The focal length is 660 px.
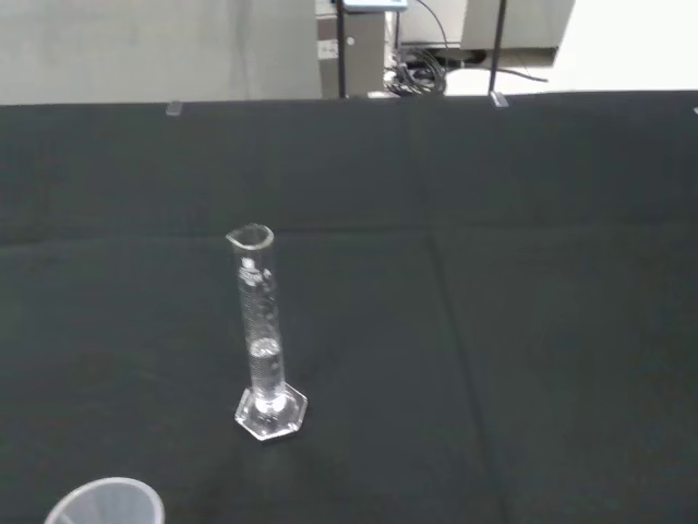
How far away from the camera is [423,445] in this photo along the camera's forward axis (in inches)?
21.98

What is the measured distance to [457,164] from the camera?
2.936 feet

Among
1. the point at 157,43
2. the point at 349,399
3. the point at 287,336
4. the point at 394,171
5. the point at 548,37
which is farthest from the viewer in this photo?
the point at 548,37

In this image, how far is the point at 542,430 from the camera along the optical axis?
571 mm

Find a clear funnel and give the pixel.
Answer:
(105, 503)

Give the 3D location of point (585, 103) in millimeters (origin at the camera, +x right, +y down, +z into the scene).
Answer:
(357, -245, 1028)

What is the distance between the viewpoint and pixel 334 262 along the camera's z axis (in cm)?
73.7

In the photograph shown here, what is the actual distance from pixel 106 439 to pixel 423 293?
334 mm

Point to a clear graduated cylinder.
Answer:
[261,340]

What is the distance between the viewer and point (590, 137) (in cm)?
95.0

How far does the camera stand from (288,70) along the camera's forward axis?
211.0cm

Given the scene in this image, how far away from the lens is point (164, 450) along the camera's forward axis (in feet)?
1.82

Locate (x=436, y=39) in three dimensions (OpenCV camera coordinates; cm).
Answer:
(35.0, -92.3, 276.6)

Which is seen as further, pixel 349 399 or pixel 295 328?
pixel 295 328

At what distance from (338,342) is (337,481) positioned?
15.0 centimetres

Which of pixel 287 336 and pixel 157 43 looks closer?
pixel 287 336

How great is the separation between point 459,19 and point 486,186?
2091 mm

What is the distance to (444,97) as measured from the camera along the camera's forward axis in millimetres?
1041

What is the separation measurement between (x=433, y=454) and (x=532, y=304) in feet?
0.71
